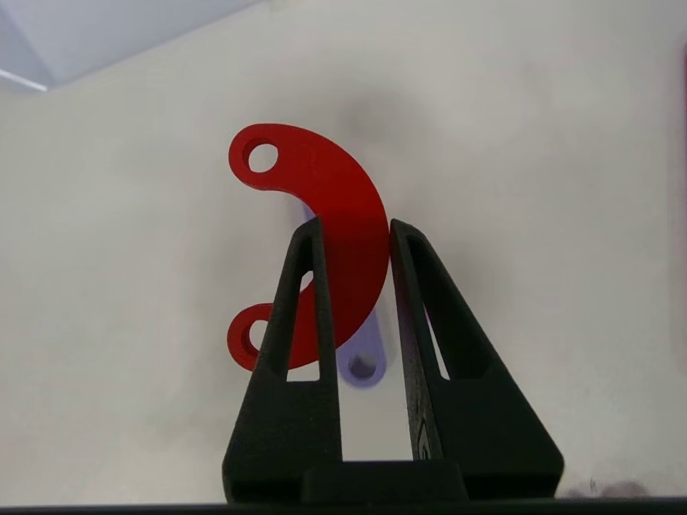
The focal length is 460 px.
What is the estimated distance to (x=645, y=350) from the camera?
0.167 m

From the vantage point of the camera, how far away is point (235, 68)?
0.633 feet

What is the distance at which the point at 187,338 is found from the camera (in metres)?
0.181

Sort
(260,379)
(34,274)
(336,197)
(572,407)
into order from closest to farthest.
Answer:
(260,379), (336,197), (572,407), (34,274)

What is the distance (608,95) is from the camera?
17.9cm

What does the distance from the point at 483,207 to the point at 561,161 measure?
3.4cm

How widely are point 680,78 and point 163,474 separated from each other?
0.814 feet

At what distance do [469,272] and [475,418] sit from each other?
106mm

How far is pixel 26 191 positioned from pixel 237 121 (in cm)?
9.8

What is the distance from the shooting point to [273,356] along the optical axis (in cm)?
8.6

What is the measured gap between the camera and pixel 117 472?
0.578 ft

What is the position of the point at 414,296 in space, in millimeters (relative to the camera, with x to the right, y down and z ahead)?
(15, 8, 99)

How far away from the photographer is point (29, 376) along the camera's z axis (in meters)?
0.184

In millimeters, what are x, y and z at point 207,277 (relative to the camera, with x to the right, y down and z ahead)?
(-54, 8, 183)

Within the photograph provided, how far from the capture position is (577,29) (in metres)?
0.183

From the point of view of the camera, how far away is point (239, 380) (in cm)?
17.7

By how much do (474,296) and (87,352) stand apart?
0.509ft

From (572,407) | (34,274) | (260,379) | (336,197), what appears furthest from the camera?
(34,274)

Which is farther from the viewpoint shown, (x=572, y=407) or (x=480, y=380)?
(x=572, y=407)

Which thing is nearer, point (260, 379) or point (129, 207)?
point (260, 379)

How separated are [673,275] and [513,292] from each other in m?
0.056

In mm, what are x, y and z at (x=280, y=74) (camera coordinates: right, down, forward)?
(-26, -76, 191)
